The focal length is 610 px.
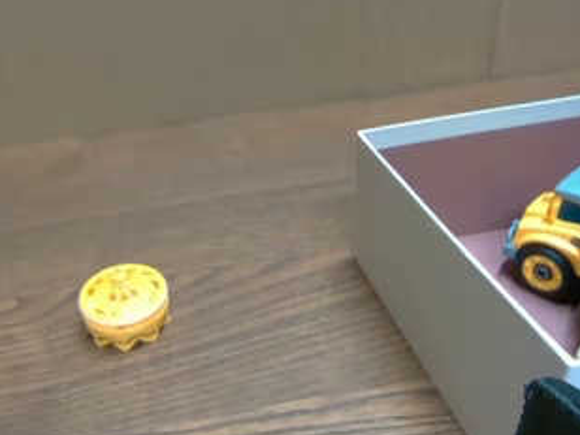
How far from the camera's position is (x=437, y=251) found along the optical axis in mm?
284

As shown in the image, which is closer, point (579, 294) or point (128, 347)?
point (128, 347)

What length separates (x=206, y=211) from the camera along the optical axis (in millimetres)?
459

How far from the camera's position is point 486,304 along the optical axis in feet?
0.824

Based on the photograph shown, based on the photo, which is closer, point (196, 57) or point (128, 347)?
point (128, 347)

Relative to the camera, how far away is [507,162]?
39.9cm

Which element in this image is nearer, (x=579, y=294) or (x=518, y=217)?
(x=579, y=294)

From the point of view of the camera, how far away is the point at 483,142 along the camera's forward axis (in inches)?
15.17

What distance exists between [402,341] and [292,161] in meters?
0.223

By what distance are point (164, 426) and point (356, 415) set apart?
0.093 m

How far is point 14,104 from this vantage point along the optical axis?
0.546m

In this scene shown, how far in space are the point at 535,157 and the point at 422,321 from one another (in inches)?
6.02

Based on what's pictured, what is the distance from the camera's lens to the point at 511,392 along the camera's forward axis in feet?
0.807

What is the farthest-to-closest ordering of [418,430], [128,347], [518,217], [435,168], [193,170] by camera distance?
[193,170], [518,217], [435,168], [128,347], [418,430]

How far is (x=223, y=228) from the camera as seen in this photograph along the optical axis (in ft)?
1.448

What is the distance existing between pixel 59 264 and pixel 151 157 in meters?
0.159

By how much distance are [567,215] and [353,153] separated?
210 mm

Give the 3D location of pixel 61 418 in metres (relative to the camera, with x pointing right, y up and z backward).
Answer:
(-0.115, -0.101, -0.301)

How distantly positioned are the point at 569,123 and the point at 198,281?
25.2 cm

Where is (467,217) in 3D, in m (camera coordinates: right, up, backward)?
(0.115, 0.001, -0.415)

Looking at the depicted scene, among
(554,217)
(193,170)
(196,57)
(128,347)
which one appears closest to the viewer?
(128,347)

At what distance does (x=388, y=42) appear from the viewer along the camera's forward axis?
61.3cm

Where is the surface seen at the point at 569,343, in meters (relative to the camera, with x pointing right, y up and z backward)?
(0.145, -0.066, -0.340)
